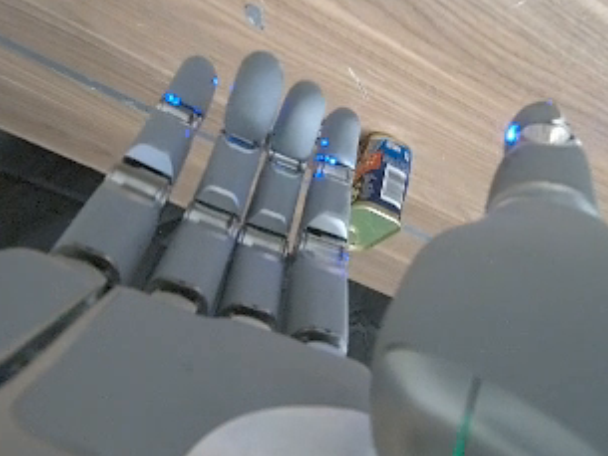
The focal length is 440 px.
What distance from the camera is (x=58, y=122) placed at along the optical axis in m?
0.632

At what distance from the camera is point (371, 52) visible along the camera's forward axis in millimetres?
357

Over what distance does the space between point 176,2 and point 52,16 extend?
0.499ft

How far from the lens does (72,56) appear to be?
1.600 feet

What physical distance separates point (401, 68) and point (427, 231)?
0.910 ft

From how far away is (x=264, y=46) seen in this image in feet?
1.277

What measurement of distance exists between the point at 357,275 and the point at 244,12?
538mm

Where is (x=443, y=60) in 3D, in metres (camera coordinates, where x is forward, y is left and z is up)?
(0.342, -0.112, 0.124)

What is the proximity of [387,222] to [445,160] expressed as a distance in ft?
0.307

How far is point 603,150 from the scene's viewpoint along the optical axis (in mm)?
371

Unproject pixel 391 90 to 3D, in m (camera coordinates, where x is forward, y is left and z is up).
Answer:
(0.388, -0.080, 0.115)

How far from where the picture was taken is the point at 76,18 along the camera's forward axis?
432 mm

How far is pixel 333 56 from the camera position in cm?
37.4

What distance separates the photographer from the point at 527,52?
0.313m

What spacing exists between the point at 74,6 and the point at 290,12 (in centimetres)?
21.6

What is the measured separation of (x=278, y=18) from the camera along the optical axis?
35.6 cm

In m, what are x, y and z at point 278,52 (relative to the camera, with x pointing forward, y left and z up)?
(0.390, 0.022, 0.145)
